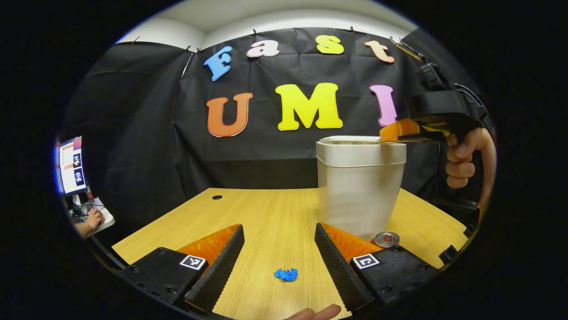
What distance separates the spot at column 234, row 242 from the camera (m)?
0.104
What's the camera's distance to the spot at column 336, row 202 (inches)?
10.4
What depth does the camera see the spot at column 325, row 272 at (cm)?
20.6
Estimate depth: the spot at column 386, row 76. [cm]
60.0
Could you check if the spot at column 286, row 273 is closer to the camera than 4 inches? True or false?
false
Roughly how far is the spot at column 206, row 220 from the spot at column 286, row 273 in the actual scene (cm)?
33.9
